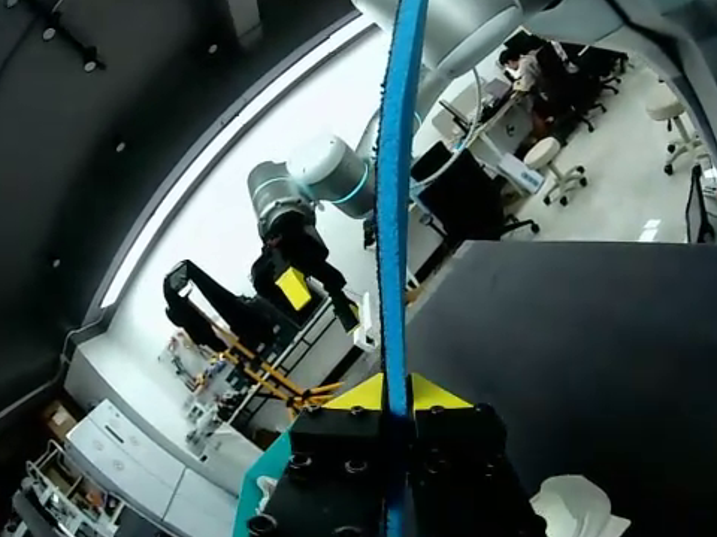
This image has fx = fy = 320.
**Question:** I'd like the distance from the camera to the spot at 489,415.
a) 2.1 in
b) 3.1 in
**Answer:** b

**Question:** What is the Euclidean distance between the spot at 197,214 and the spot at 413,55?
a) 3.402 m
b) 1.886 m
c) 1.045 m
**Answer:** a

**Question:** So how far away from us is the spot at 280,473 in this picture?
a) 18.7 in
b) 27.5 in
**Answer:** b

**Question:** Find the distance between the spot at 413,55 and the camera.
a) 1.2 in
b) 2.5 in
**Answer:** b

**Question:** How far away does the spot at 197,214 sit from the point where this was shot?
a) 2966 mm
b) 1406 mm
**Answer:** a

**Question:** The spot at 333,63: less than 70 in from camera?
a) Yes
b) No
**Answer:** b

